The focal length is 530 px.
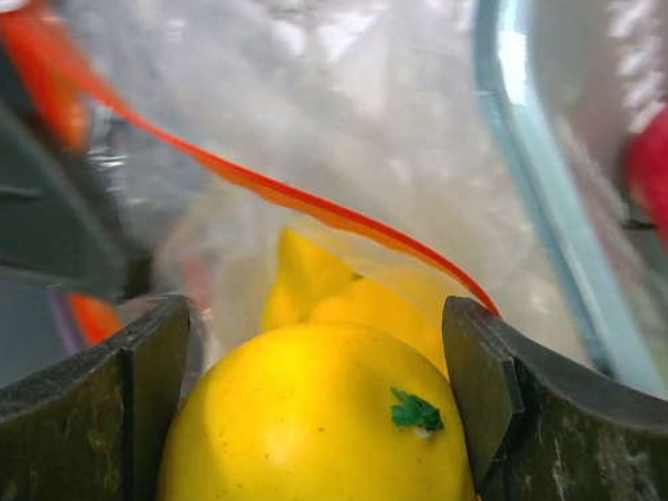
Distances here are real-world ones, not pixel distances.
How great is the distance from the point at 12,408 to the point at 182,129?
381 millimetres

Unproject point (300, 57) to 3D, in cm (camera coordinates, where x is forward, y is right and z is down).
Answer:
(38.3, -2.4, -14.1)

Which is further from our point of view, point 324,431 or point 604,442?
point 324,431

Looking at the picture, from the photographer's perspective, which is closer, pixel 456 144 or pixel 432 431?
pixel 432 431

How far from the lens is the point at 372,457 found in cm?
10.6

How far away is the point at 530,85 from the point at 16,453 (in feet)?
0.381

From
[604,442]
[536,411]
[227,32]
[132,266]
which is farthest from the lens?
[227,32]

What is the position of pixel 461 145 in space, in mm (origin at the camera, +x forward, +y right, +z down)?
(306, 74, -61)

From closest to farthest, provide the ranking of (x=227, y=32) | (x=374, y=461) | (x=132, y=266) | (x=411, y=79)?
(x=374, y=461)
(x=132, y=266)
(x=411, y=79)
(x=227, y=32)

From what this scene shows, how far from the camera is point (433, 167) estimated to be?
0.313 meters

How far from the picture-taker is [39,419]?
7.4cm

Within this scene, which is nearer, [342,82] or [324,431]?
[324,431]

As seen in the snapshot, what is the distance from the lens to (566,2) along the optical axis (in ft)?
0.434

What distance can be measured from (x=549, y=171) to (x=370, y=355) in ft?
0.186

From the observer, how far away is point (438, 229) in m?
0.305

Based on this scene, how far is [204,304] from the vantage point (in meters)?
0.394

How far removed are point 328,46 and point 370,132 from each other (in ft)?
0.258

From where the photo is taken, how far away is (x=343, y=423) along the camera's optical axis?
108 mm

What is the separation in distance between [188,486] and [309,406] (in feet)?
0.098

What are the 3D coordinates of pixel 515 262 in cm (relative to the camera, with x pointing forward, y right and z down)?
(27.9, 9.6, 0.6)

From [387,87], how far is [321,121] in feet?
0.169

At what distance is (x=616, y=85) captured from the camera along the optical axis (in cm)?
18.5

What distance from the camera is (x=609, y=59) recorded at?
0.561 ft
